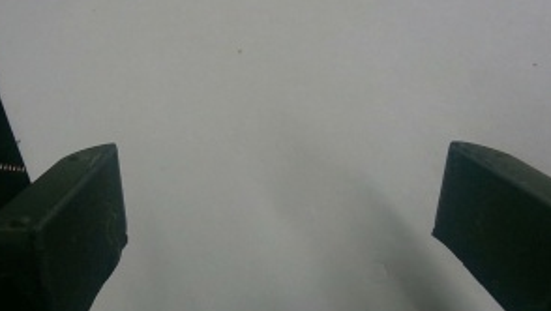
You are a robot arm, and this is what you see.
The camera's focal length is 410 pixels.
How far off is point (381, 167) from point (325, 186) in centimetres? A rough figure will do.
~2 centimetres

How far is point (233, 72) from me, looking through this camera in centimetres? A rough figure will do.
~18 centimetres

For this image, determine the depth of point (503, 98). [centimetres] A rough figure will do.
~14 centimetres

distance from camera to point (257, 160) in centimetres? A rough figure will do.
~16 centimetres

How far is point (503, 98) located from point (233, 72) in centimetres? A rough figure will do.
~10 centimetres

